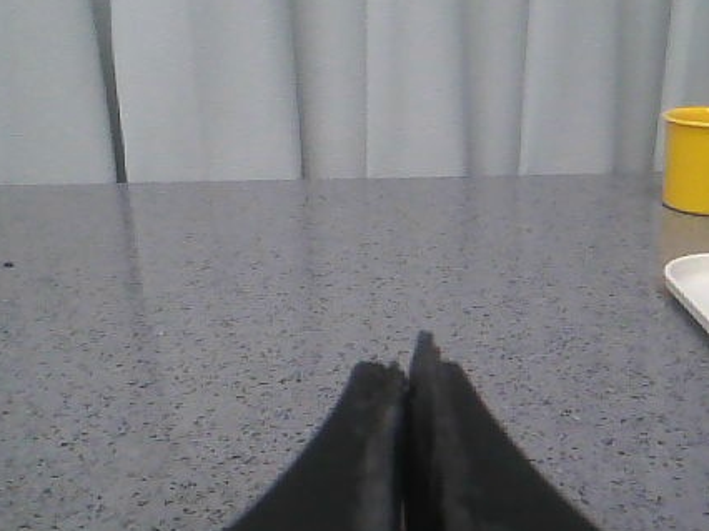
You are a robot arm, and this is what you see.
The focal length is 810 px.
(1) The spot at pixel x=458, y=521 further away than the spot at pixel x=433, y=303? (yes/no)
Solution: no
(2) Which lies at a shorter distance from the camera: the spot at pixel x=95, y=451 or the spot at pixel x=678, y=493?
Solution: the spot at pixel x=678, y=493
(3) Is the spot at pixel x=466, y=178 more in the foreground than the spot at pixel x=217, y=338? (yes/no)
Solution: no
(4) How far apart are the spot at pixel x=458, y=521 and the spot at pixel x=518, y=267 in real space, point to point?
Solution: about 42.2 centimetres
